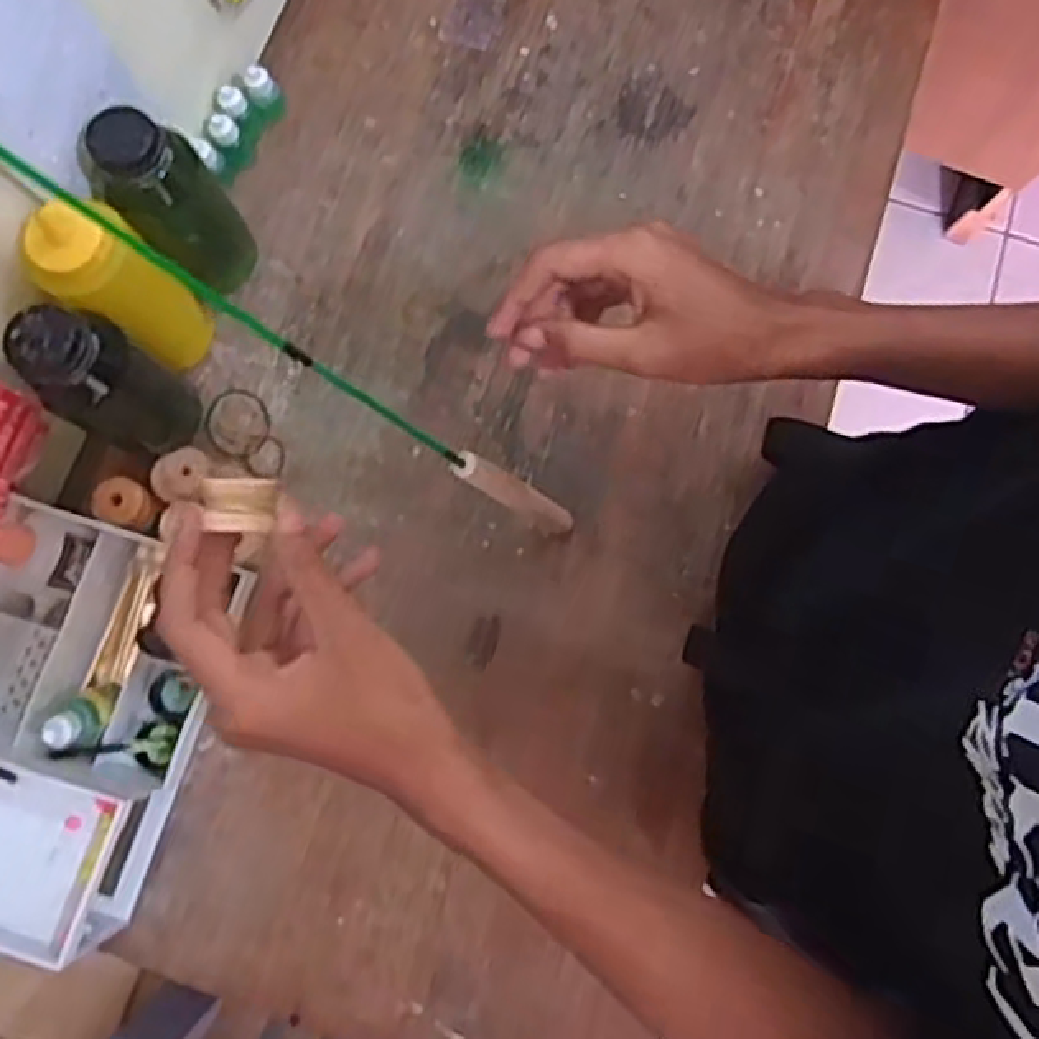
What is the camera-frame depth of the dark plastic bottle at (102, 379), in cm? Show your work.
Edge pixels: (4, 330), (200, 428)
Actual size parallel to the image plane ≈ 13.4 cm
Size in the image = sqrt((200 - 4)^2 + (428 - 330)^2) = 219 px
Focal length ≈ 1030 px
Distance from the camera = focal length * actual size / size in the image = 1030 * 13.4 / 219 = 63.0 cm
